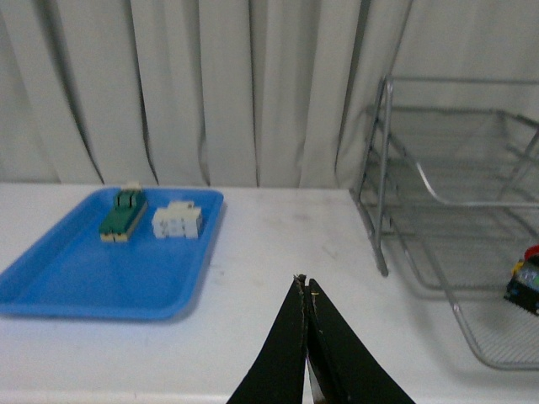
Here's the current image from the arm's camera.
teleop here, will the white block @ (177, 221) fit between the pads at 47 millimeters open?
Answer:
no
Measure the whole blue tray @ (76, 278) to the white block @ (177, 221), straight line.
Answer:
17.2 centimeters
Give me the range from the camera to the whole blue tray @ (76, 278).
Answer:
50.2 centimeters
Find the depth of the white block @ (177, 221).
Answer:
57.2 centimeters
